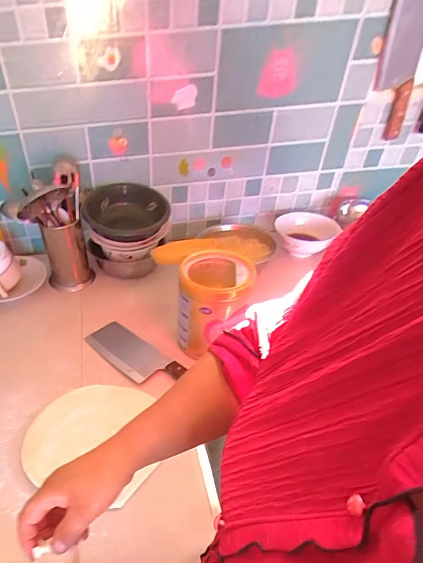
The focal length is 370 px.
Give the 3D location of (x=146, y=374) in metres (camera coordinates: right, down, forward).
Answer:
(-0.123, 0.181, 0.667)

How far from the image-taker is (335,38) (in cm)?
91.7

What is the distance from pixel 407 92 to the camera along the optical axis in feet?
3.25

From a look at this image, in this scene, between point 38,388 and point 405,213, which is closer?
point 405,213

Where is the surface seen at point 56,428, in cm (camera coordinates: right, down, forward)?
(-26.0, 24.9, 55.0)

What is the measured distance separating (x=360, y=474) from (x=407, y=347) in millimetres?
72

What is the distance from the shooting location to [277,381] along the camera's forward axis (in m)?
0.28

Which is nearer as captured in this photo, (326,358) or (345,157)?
(326,358)

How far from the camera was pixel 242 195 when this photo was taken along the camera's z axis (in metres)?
1.05

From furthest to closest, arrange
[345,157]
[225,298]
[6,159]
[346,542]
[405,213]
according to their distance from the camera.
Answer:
[345,157]
[6,159]
[225,298]
[405,213]
[346,542]

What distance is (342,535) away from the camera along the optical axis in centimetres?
18.8

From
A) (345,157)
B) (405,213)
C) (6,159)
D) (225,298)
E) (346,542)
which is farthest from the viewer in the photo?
(345,157)

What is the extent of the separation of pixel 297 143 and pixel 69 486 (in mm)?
919

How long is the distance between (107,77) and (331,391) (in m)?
0.82

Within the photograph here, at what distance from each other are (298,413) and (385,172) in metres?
0.99

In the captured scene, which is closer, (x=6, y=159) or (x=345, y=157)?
(x=6, y=159)

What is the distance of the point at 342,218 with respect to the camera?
40.77 inches

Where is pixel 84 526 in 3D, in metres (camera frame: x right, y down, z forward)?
(-0.111, 0.216, 0.272)

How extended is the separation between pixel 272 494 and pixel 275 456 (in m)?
0.03

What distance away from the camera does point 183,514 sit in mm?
470

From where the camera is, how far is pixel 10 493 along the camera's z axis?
0.46 metres

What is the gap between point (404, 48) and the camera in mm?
946

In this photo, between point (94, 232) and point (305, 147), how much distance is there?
529 millimetres
